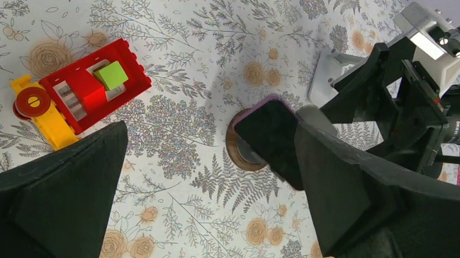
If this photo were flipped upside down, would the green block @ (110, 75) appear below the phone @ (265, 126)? yes
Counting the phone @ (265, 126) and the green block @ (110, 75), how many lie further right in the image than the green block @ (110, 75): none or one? one
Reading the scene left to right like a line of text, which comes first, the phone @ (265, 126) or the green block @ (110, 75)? the green block
